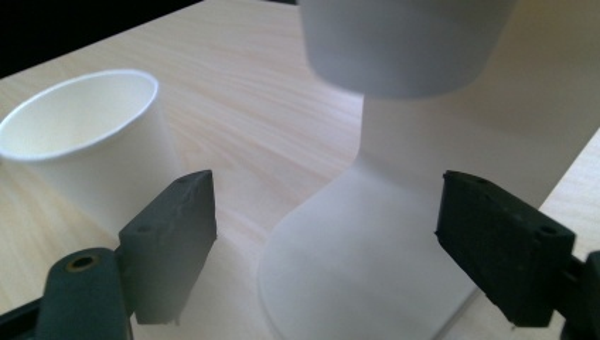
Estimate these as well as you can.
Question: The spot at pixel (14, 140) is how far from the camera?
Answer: 15cm

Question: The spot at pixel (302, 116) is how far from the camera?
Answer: 31cm

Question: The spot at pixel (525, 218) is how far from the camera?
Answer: 7cm

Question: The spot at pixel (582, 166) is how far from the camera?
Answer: 24cm

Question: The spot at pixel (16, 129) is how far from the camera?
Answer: 15cm

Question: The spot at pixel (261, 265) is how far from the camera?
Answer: 18cm

